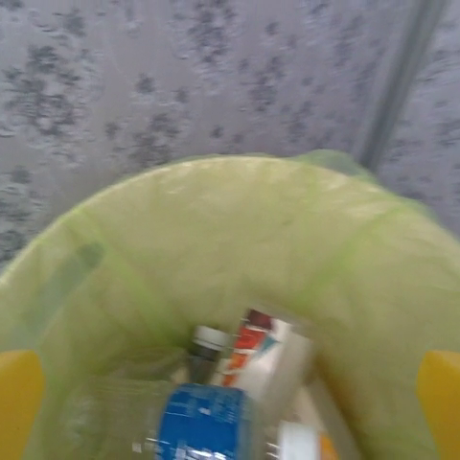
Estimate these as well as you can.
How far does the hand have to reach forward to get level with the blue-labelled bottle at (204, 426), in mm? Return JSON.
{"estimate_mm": 75}
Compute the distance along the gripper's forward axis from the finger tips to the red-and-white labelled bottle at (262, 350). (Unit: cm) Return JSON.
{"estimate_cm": 14.5}
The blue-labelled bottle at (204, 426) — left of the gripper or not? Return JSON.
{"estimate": true}
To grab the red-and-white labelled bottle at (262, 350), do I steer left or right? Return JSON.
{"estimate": "right"}
